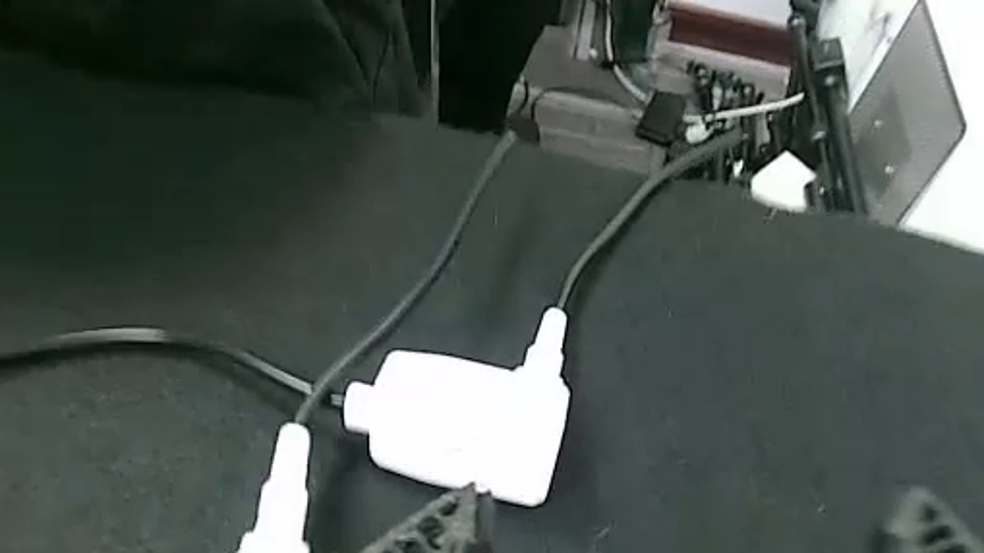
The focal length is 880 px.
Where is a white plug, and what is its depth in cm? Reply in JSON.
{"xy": [451, 420], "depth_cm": 21.5}
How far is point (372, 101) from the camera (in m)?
0.321
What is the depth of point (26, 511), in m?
0.211
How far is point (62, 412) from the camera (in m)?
0.226
